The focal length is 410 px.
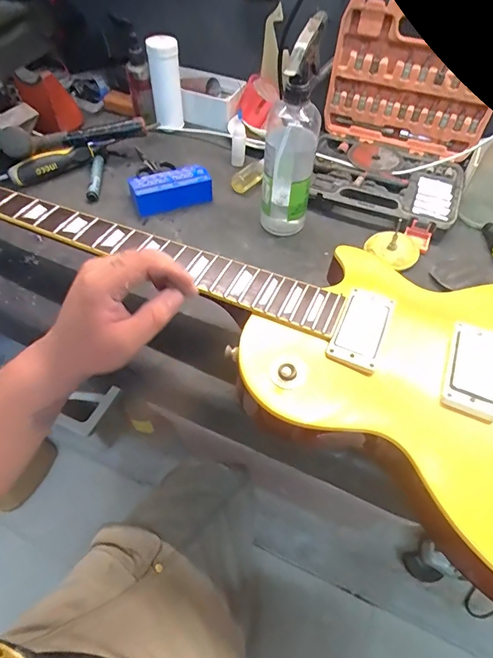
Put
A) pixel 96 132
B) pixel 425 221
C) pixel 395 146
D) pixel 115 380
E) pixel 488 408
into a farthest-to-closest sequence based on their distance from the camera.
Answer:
pixel 115 380
pixel 395 146
pixel 96 132
pixel 425 221
pixel 488 408

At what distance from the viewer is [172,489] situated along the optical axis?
59.2cm

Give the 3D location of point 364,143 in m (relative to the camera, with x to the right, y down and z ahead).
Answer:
(0.204, -0.322, 0.714)

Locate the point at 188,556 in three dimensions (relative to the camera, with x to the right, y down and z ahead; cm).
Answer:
(-7.1, 27.9, 50.5)

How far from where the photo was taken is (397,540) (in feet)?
3.237

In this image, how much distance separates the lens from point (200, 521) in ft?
1.750

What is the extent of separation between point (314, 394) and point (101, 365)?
0.605ft

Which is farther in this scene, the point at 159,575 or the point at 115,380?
the point at 115,380

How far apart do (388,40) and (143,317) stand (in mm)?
581

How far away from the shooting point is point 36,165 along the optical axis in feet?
2.011

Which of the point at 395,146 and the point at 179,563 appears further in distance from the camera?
the point at 395,146

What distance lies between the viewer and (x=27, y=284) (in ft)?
1.670

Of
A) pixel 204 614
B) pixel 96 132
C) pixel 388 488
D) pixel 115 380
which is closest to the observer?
pixel 388 488

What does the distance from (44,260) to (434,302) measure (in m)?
0.481

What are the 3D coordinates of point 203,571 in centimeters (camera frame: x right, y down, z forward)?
(-5.3, 29.9, 50.8)

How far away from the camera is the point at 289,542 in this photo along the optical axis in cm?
98.7

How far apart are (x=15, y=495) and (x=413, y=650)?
100.9 centimetres

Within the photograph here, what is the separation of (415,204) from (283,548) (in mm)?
817

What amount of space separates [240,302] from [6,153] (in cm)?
44.6

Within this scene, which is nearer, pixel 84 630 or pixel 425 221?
pixel 84 630

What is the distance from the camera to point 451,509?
320mm

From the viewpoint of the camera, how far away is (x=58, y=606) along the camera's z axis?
0.452 meters

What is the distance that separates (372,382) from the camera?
0.364 metres
